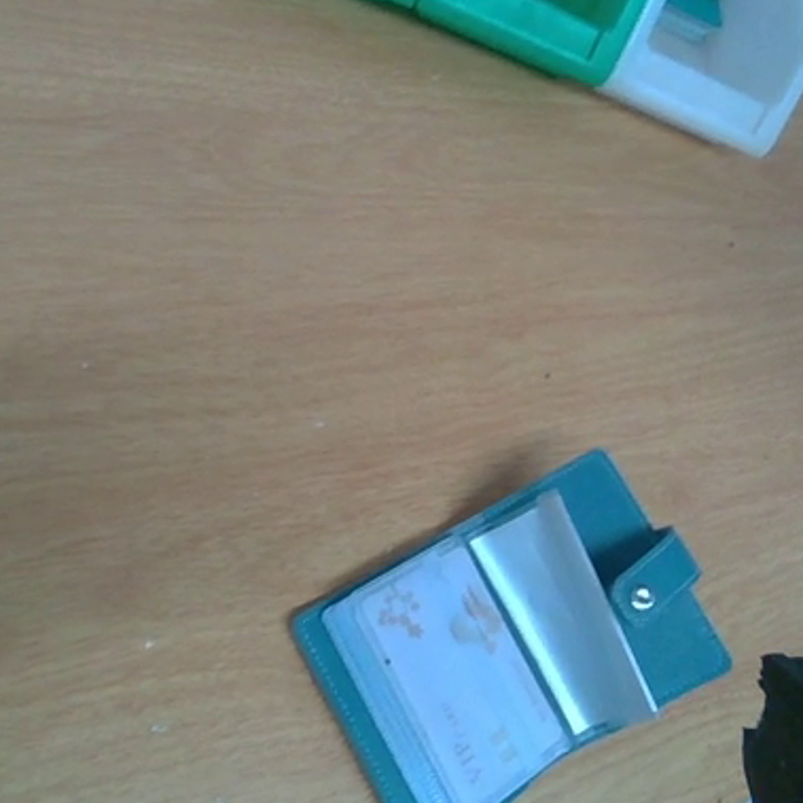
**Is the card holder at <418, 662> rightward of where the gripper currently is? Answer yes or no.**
yes

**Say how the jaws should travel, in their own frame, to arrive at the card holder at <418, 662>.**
right by 22 millimeters, then down by 155 millimeters, then forward by 173 millimeters

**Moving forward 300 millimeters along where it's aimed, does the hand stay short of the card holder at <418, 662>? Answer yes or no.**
no

